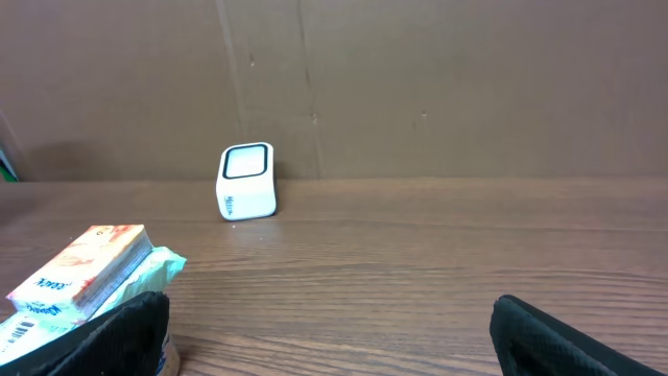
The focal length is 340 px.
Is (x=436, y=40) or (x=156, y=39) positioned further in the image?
(x=156, y=39)

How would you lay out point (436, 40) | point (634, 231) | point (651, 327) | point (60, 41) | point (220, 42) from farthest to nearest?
point (60, 41), point (220, 42), point (436, 40), point (634, 231), point (651, 327)

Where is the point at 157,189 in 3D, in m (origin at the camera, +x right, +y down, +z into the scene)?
(-0.361, 0.006, 0.700)

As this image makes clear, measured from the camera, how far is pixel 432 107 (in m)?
0.56

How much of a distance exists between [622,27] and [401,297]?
48.2 cm

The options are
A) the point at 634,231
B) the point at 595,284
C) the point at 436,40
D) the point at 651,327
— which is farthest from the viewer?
the point at 436,40

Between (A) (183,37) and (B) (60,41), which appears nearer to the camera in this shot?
(A) (183,37)

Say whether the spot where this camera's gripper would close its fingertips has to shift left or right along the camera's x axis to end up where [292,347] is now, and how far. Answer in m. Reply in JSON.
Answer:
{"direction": "left", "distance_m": 0.035}

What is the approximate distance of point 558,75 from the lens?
19.82 inches

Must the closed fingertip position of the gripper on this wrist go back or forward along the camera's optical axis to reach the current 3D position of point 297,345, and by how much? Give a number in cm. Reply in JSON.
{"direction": "forward", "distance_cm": 21.6}

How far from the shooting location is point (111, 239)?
0.838 ft

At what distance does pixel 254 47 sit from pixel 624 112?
1.955 feet

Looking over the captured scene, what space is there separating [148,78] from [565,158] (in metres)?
0.77

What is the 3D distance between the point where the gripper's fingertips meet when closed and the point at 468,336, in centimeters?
25.9

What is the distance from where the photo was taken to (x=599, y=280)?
345 millimetres

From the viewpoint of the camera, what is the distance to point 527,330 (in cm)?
7.8

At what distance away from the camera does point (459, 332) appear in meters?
0.30

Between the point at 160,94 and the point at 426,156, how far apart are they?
1.735 ft

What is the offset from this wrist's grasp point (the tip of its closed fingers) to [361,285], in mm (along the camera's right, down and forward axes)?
(34, 75, 280)

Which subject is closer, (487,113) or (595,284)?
(595,284)

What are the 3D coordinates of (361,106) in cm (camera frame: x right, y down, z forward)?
(5.3, -14.0, 59.0)

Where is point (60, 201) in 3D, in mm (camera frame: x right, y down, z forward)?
(-561, 30, 694)

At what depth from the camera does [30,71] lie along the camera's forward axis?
2.351 feet

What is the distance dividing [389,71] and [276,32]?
0.20 m

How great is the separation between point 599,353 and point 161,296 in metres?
0.10

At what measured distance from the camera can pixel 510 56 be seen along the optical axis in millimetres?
508

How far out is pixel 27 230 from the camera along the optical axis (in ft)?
1.92
